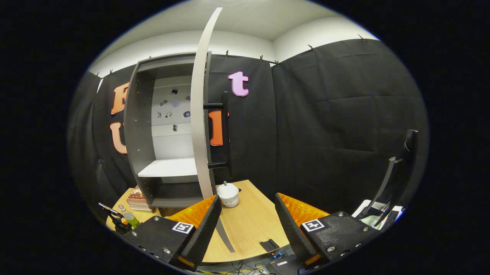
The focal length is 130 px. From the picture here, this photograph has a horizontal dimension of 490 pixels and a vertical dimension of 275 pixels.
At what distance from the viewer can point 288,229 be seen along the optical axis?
0.071m

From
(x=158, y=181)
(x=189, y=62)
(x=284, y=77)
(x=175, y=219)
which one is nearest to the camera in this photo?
(x=175, y=219)

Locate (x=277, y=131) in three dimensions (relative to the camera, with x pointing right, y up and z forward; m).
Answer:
(0.285, 0.094, 1.082)

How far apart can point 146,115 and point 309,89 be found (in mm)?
1100

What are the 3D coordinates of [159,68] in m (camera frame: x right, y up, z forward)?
(-0.409, 0.383, 0.367)

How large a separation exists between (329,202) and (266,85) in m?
1.255

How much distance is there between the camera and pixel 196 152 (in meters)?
0.122

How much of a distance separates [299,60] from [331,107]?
0.558 metres

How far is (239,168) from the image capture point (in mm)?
953

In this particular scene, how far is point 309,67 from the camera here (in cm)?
71.9

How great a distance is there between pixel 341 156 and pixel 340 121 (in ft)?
0.909

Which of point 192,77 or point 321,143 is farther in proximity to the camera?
point 321,143

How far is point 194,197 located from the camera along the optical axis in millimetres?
513

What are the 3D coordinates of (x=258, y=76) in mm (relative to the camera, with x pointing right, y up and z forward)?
(111, 646, 947)

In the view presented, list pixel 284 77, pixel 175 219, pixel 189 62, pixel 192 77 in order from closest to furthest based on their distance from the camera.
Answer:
pixel 175 219 → pixel 192 77 → pixel 189 62 → pixel 284 77

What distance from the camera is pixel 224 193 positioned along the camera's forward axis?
560 mm

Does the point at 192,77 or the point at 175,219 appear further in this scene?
the point at 192,77

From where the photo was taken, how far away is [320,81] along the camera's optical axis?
0.681m

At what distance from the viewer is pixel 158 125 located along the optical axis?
0.560m

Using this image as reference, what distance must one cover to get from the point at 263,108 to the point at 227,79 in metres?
0.401

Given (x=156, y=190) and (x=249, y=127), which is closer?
(x=156, y=190)

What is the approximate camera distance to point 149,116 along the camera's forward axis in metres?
0.501

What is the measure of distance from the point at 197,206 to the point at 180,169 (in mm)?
424
